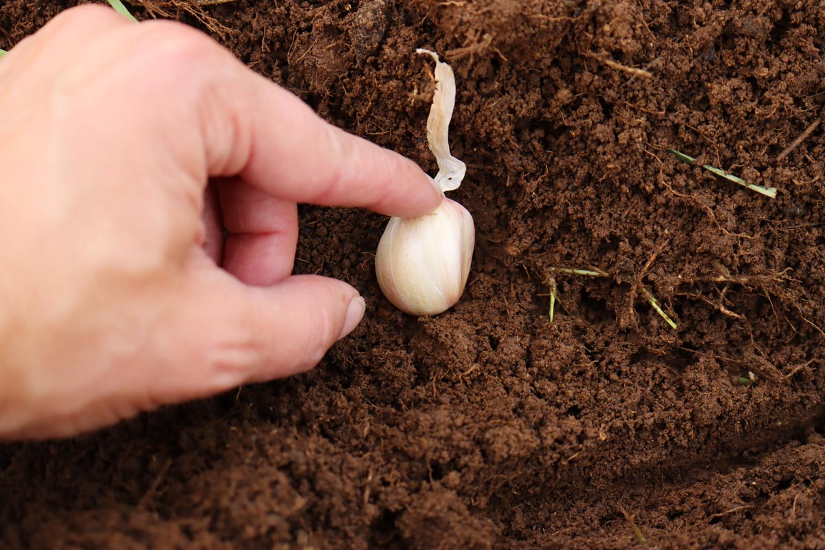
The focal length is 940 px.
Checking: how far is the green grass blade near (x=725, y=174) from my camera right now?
0.256 metres
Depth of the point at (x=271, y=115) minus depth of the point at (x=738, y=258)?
-0.043 metres
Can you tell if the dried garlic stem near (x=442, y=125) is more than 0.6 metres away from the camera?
no
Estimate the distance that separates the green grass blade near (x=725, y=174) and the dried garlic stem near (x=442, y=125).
0.078 metres
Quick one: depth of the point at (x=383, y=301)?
0.271 metres
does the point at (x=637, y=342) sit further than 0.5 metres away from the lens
no
